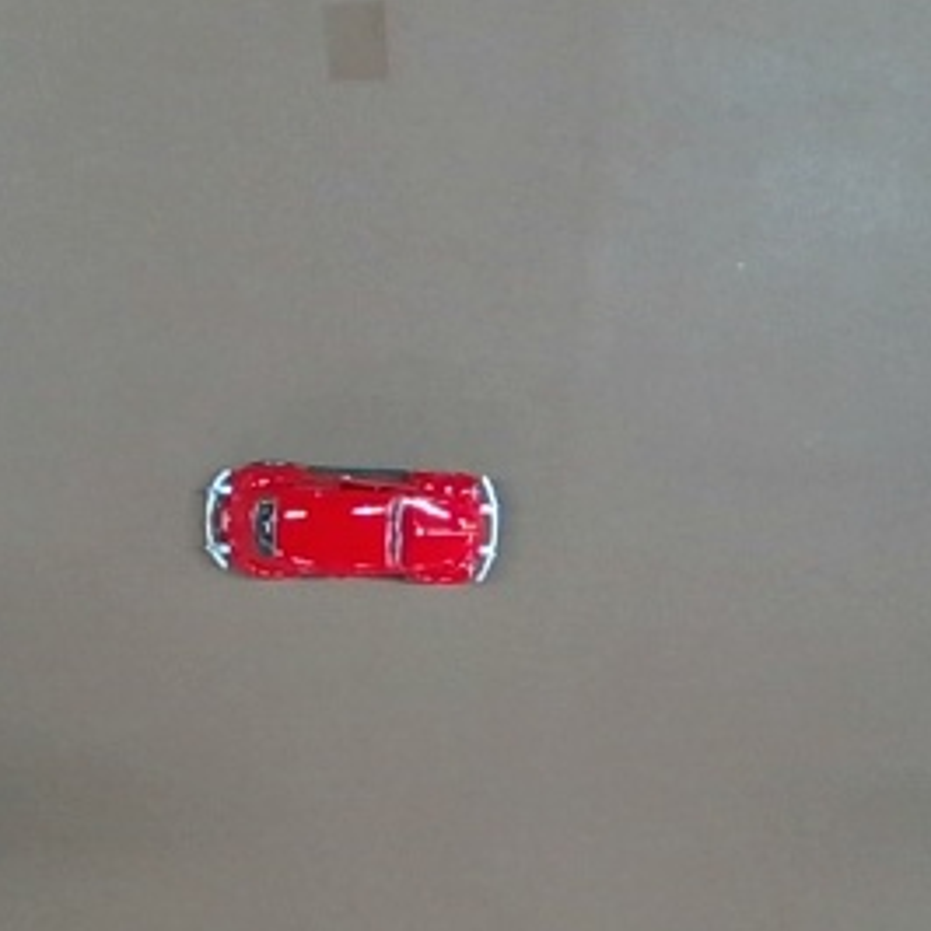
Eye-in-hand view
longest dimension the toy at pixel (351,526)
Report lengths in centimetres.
12.0 cm
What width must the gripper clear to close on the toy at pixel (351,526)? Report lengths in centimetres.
4.4 cm
